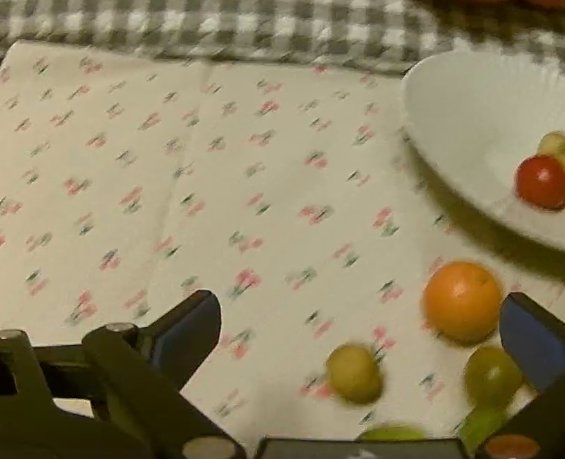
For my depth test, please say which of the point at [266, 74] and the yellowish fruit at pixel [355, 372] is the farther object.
the point at [266, 74]
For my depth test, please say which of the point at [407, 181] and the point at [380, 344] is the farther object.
the point at [407, 181]
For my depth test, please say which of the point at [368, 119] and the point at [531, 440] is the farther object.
the point at [368, 119]
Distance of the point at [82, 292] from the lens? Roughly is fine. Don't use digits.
twenty-five centimetres
